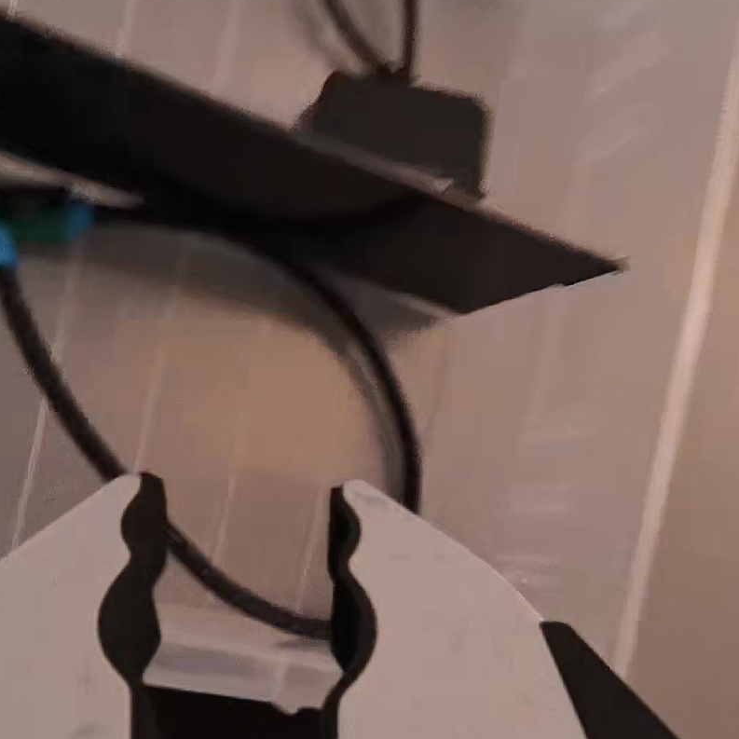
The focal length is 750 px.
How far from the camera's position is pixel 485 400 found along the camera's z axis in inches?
11.18

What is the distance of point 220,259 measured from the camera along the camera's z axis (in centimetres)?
27.4

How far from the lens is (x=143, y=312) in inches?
10.16

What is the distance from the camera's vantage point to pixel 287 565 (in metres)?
0.27

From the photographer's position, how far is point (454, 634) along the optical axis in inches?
3.52

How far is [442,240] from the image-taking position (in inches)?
9.85

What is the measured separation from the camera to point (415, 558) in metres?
0.10

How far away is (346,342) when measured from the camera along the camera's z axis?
0.29 m
